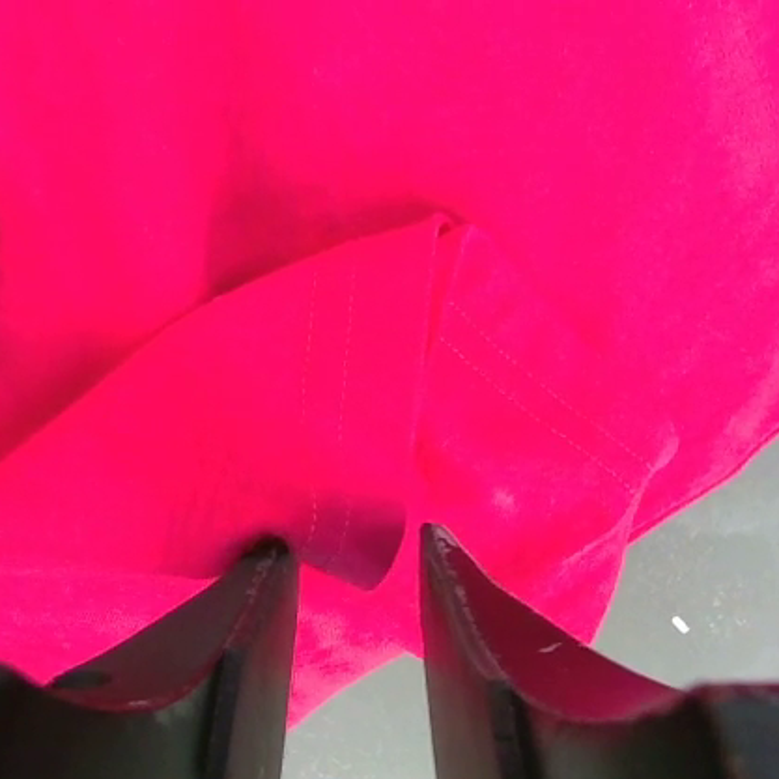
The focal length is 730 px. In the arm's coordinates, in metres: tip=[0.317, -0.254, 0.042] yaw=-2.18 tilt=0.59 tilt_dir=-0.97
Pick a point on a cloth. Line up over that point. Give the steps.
Cloth: pixel (131, 288)
Going straight down, the gripper lands at: (353, 537)
Error right in the image ≈ -0.041 m
Error up in the image ≈ 0.050 m
Image right, in the arm's axes = (cos(yaw), sin(yaw)) = (cos(-2.18), sin(-2.18)) = (-0.572, -0.820)
Image up, in the arm's axes = (-sin(yaw), cos(yaw)) = (0.820, -0.572)
Move = error right * image right + error up * image up = -0.041 * (-0.572, -0.820) + 0.050 * (0.820, -0.572) = (0.064, 0.005) m
New position = tip + move = (0.317, -0.254) + (0.064, 0.005) = (0.381, -0.249) m
Distance to move = sqrt(0.064^2 + 0.005^2) = 0.064 m
Lined up to begin with (within 0.02 m)? 0.064 >= 0.02, so no
